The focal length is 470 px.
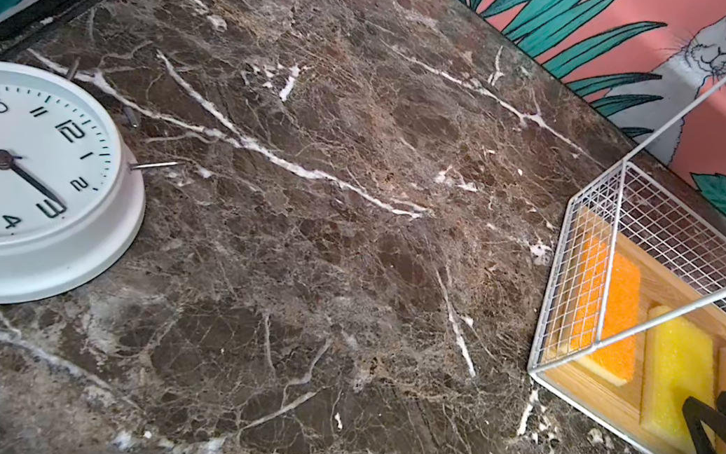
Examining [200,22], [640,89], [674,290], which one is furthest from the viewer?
[640,89]

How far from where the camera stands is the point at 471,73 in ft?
1.671

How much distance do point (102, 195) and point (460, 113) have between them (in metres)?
0.319

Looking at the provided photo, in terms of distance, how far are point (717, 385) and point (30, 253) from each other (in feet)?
1.807

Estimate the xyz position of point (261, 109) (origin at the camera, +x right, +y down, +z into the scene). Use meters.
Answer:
(-0.074, -0.087, 0.403)

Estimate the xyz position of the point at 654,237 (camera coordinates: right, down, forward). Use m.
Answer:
(0.344, 0.011, 0.498)

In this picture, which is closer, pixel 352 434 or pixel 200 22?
pixel 352 434

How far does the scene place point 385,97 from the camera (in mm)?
453

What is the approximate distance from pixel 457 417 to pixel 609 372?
0.138m

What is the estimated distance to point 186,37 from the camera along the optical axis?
41.0cm

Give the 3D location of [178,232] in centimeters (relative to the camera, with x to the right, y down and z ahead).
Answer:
(-11.4, 0.4, 34.3)

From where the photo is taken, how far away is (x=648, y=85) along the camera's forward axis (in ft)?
1.791

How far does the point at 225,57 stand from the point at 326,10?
0.383ft

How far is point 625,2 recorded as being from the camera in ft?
1.636

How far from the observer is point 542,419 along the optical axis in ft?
1.184

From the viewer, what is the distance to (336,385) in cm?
32.9

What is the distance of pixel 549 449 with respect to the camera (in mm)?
351

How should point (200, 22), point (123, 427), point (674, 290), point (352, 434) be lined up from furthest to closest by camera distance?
point (674, 290) → point (200, 22) → point (352, 434) → point (123, 427)

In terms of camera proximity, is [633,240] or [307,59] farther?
[633,240]

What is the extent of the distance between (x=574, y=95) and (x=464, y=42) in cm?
16.1

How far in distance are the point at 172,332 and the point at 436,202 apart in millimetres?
220

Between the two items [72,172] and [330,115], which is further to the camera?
[330,115]

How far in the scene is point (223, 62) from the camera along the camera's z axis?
1.347 feet
